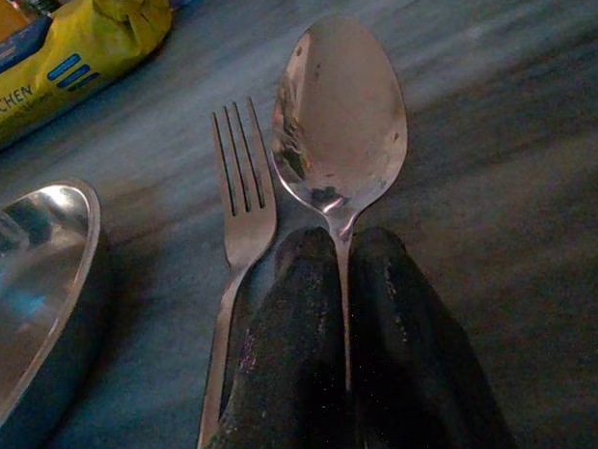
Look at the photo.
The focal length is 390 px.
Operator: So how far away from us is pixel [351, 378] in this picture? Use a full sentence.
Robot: In this image, the depth of pixel [351, 378] is roughly 81 mm.
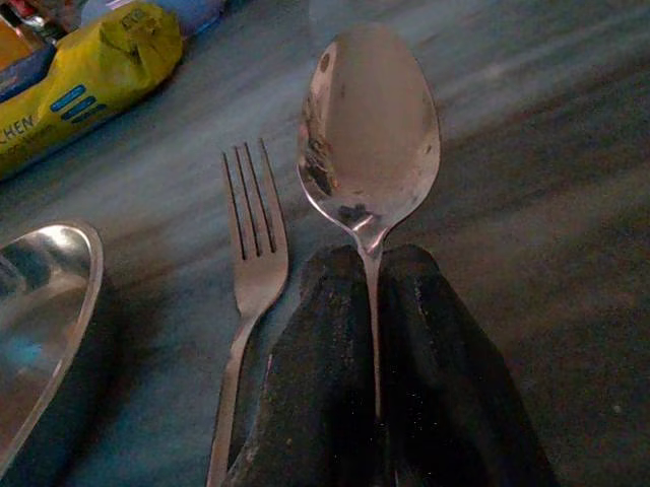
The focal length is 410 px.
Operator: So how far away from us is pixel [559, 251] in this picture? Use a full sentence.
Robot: In this image, the depth of pixel [559, 251] is roughly 99 mm.
